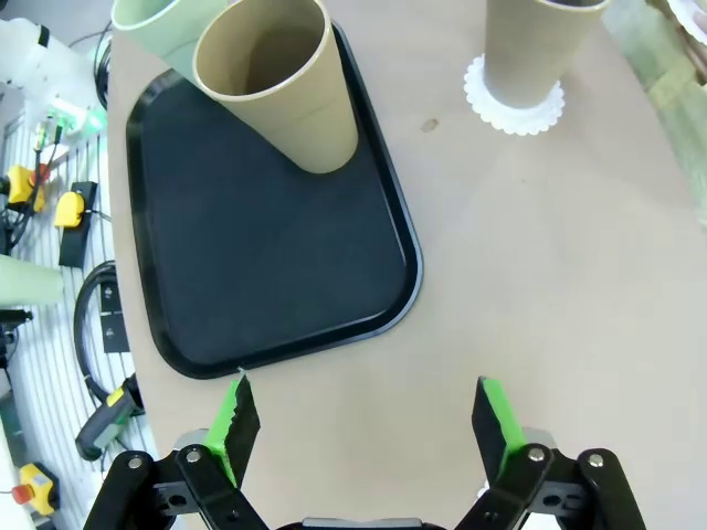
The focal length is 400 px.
The photo places the point at (257, 261) at a depth of 352 millimetres.
The distance of the point at (493, 91) from the point at (335, 124) is about 159 millimetres.
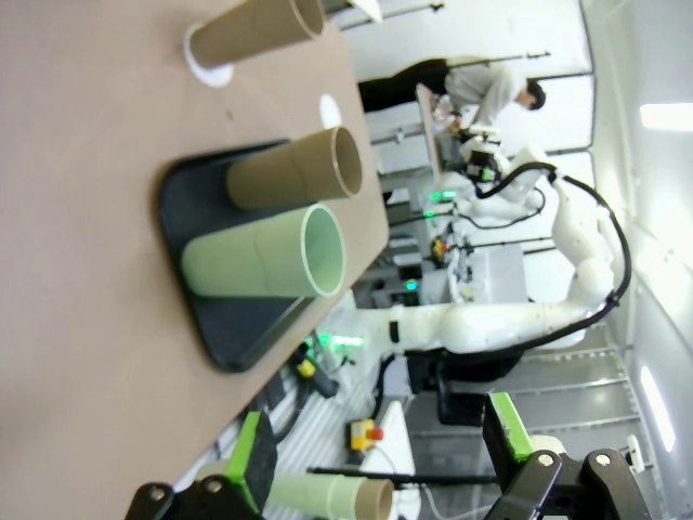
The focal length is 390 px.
The photo places the point at (431, 158) at a depth of 1983 millimetres.
The distance of the point at (431, 158) from the point at (637, 74) is about 2753 millimetres.
